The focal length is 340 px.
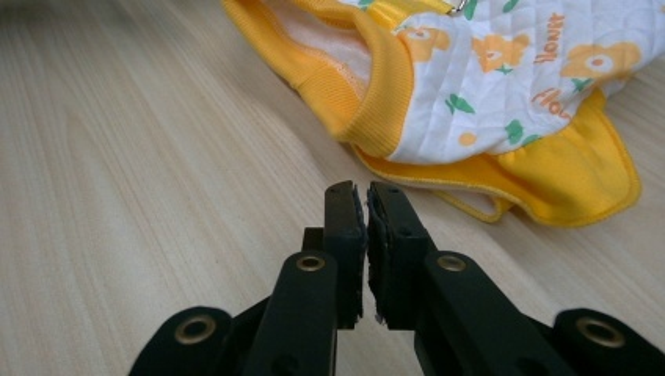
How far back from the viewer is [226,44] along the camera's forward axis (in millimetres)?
210

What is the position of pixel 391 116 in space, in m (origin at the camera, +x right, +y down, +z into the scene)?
(0.024, -0.029, 0.138)

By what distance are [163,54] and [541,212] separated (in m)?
0.222

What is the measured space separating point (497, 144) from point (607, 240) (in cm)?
6.4

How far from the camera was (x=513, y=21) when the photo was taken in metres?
0.172

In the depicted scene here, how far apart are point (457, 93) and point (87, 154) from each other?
0.186 meters

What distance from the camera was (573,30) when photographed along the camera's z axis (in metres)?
0.152

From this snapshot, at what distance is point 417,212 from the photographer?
0.498 ft

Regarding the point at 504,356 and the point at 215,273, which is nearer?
the point at 504,356

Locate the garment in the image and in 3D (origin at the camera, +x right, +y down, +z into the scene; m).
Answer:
(502, 86), at (0.075, -0.045, 0.150)

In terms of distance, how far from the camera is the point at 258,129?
178mm

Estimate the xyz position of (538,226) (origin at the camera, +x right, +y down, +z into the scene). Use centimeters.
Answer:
(8.9, 1.7, 14.6)

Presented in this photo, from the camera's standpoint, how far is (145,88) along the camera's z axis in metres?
0.196

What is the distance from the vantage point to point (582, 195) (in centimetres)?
12.9

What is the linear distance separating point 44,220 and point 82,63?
4.19 inches

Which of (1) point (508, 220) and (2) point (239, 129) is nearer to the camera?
(1) point (508, 220)

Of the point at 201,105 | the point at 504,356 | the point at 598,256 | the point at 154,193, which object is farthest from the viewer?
the point at 201,105

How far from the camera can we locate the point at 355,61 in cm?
16.2
